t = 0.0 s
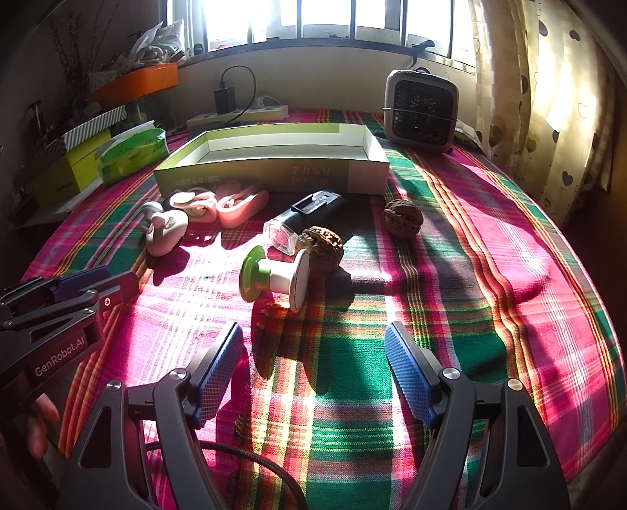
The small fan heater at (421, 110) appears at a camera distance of 28.6 cm.
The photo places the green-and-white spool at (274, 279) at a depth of 12.2 cm.
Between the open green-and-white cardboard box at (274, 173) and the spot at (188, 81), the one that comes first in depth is the open green-and-white cardboard box at (274, 173).
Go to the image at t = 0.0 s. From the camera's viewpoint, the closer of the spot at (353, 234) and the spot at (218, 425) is the spot at (218, 425).
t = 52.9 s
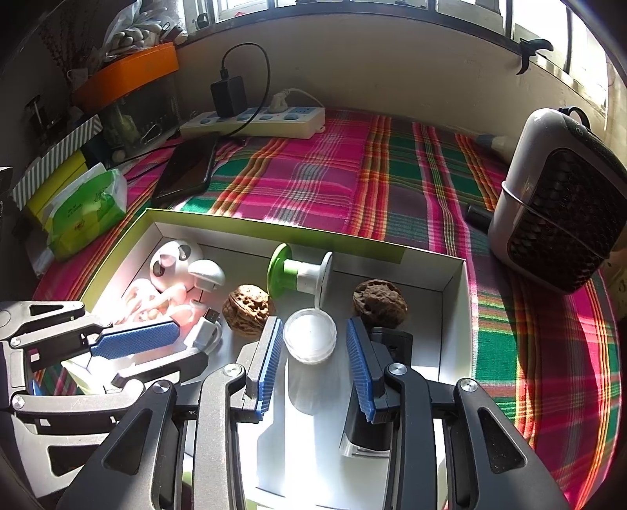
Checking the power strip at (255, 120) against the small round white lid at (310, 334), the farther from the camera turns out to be the power strip.
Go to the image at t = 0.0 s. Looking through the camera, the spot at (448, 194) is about 23.3 cm away.
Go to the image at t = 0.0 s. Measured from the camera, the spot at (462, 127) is 38.8 cm away.
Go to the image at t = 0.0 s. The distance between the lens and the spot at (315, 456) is 7.9 cm.
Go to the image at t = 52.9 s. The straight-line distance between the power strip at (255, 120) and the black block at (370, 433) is 36.8 cm.
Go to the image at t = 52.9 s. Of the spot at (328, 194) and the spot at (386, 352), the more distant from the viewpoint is the spot at (328, 194).
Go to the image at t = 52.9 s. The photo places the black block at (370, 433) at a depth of 8.4 cm.
